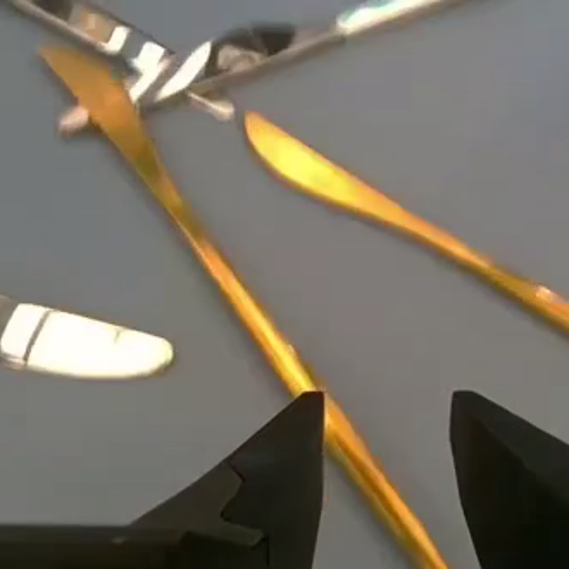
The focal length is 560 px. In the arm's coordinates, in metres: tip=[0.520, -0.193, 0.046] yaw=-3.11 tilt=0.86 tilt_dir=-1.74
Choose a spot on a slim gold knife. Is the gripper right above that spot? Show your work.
Slim gold knife: at (211, 262)
Spot straight below the gripper: (334, 467)
Error right in the image ≈ -0.038 m
Error up in the image ≈ 0.057 m
Image right, in the arm's axes = (cos(yaw), sin(yaw)) = (cos(-3.11), sin(-3.11)) = (-1.000, -0.032)
Image up, in the arm's axes = (-sin(yaw), cos(yaw)) = (0.032, -1.000)
Move = error right * image right + error up * image up = -0.038 * (-1.000, -0.032) + 0.057 * (0.032, -1.000) = (0.040, -0.056) m
Goal = tip + move = (0.520, -0.193) + (0.040, -0.056) = (0.560, -0.249) m
Length of the move = sqrt(0.040^2 + (-0.056)^2) = 0.069 m
Lined up (within 0.02 m)? 0.069 >= 0.02, so no
